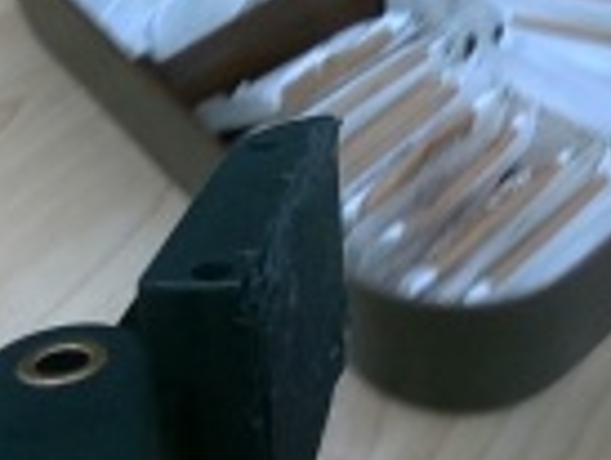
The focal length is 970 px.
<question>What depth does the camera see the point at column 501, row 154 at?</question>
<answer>approx. 24.4cm</answer>
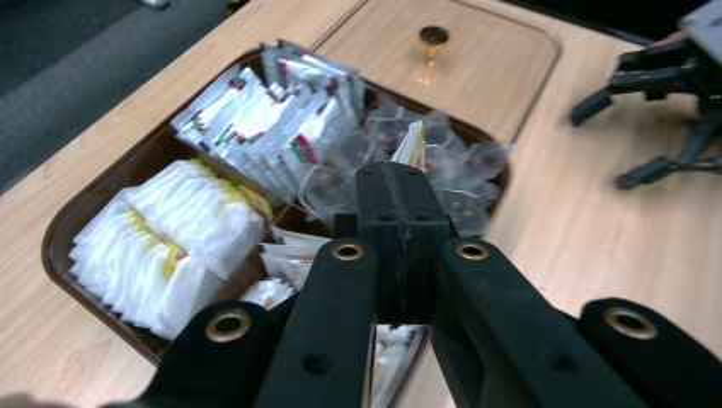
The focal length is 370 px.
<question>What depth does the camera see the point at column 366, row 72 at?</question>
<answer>approx. 40.8cm</answer>
